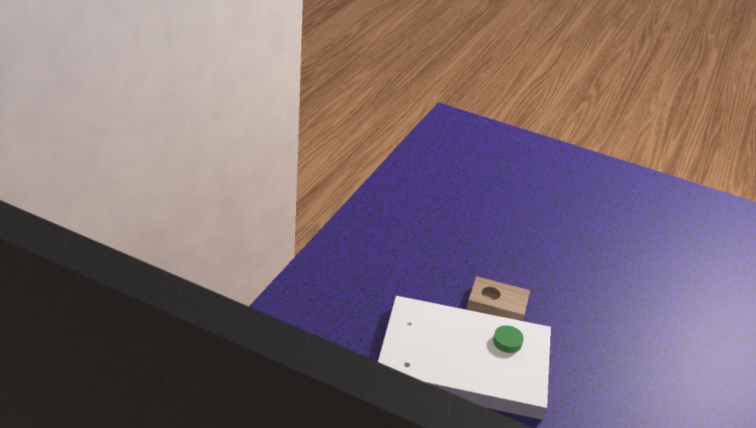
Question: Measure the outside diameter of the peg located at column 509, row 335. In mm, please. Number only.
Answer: 32

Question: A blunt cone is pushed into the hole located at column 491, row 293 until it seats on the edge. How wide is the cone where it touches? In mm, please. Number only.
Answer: 22

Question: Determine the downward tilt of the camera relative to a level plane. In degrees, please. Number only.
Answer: 37

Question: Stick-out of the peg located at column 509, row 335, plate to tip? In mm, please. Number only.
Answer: 10

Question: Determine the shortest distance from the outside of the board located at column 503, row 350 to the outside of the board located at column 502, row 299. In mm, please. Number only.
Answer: 12

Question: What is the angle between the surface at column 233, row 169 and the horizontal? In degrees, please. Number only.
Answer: 90

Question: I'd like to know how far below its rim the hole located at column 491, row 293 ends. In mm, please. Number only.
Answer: 8

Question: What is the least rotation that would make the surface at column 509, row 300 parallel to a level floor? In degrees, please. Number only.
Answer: 0

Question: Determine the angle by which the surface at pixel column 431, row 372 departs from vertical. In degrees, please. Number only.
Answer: 90

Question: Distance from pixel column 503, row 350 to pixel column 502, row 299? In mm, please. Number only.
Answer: 85

